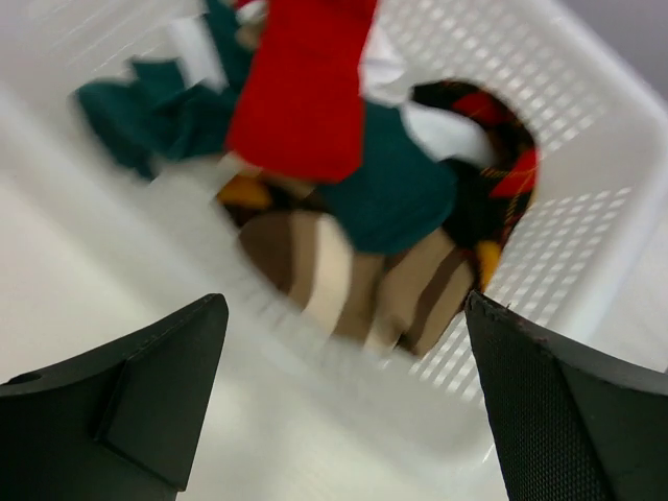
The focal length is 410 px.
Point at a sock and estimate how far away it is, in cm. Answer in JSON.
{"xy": [297, 120], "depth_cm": 23.1}
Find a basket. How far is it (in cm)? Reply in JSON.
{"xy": [70, 176], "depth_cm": 17.5}
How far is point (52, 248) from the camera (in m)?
0.263
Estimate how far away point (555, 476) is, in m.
0.085
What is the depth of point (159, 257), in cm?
17.6
